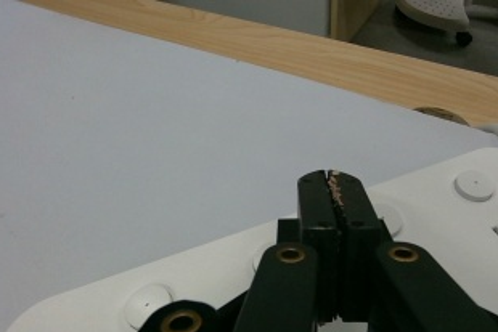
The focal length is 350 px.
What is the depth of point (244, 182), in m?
0.186
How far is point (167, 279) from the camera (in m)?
0.115
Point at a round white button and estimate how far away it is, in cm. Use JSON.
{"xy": [474, 188], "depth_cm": 13.4}
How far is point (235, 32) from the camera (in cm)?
33.4
